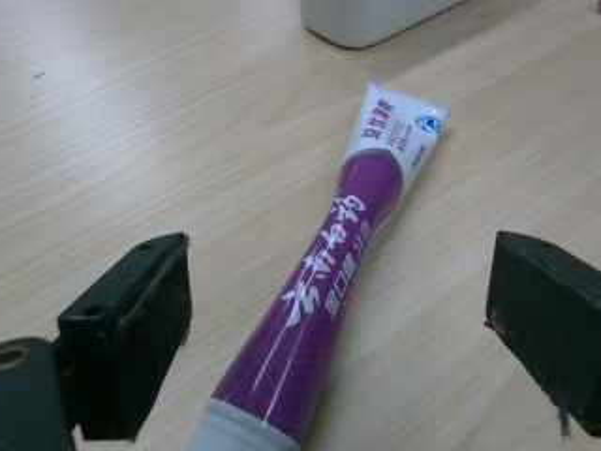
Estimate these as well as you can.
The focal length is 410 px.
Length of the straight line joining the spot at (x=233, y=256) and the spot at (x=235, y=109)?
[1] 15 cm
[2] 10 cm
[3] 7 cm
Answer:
[2] 10 cm
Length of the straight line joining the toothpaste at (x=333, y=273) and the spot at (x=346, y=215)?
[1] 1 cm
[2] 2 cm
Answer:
[2] 2 cm
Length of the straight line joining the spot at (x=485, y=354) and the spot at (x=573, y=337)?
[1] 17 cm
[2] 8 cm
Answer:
[2] 8 cm
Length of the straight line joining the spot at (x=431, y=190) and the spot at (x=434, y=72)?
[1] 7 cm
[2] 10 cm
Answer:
[2] 10 cm
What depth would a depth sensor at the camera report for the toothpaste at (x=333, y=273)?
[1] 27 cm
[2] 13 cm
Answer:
[2] 13 cm
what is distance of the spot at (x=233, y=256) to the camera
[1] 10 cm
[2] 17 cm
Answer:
[2] 17 cm
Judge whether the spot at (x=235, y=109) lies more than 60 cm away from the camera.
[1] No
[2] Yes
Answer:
[1] No
